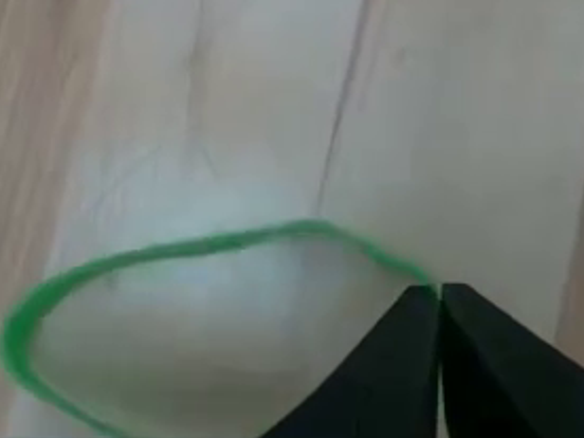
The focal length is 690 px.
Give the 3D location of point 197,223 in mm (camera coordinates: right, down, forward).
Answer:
(-15, 1, 119)

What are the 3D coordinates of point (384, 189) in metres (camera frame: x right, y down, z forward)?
(0.016, -0.005, 0.115)

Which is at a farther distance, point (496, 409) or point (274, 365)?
point (274, 365)

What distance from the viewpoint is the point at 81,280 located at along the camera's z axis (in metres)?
0.122

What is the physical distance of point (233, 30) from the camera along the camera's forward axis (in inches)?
4.74

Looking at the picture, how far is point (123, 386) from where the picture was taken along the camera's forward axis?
0.393ft

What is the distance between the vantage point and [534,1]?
0.369ft

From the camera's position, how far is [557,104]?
0.111 m

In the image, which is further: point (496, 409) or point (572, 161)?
point (572, 161)

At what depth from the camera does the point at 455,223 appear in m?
0.112

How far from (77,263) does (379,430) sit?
76 mm

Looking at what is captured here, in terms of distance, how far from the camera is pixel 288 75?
0.118m

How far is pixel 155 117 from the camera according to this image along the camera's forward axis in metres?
0.122

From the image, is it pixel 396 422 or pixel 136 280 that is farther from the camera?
pixel 136 280

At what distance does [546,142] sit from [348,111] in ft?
0.112

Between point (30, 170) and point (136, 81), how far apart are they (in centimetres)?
2.4

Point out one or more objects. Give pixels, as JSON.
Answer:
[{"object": "green band", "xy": [157, 267]}]

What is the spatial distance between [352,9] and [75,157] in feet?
0.178
